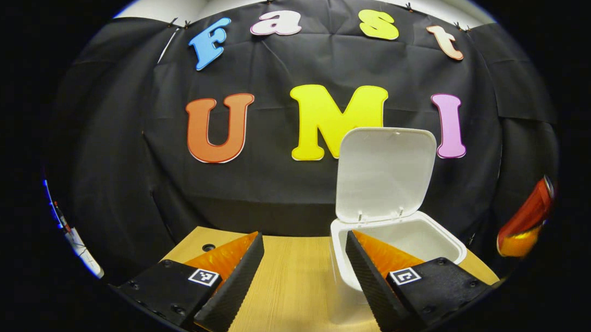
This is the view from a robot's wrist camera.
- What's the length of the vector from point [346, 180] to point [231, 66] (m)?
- 0.641 metres
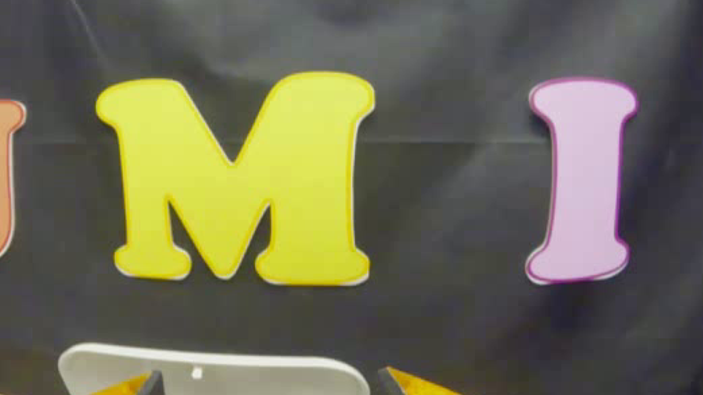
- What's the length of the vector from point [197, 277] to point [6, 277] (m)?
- 0.335 metres
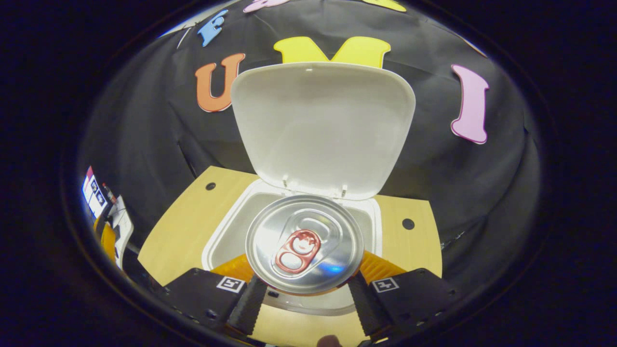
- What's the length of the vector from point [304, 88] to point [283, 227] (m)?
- 0.133 metres
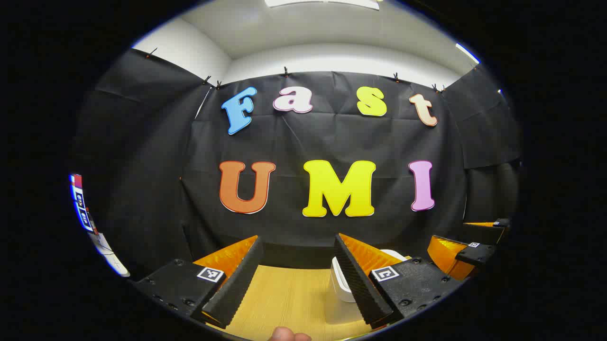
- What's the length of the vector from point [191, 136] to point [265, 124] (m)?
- 0.496 metres
